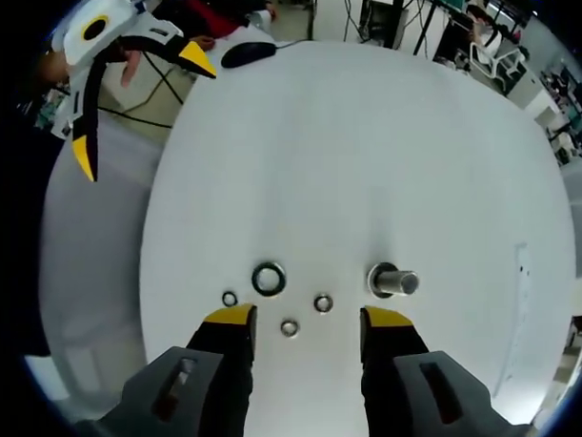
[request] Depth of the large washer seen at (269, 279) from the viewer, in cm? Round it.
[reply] Roughly 20 cm.
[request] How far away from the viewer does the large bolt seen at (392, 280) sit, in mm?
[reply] Roughly 138 mm.
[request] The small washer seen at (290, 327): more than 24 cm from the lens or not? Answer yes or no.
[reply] No.
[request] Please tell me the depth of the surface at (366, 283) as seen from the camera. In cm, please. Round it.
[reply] Its depth is about 19 cm.
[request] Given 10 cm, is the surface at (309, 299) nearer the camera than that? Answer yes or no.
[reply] No.
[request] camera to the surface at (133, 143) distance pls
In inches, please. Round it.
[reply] Estimated at 8 in.
